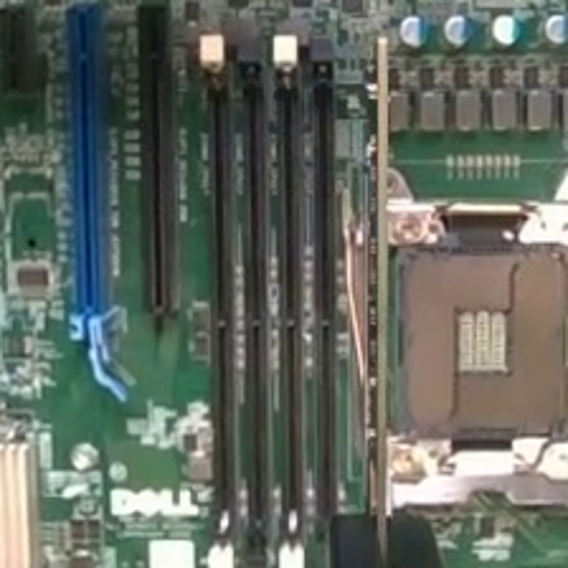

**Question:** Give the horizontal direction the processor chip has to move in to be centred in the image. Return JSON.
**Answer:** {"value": "left"}

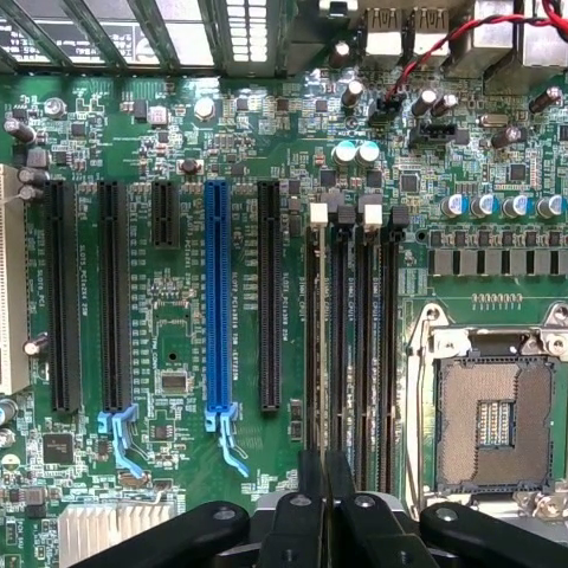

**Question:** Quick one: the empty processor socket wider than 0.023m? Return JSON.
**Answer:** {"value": true}

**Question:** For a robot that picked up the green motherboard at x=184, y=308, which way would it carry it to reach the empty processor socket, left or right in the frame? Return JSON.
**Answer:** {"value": "right"}

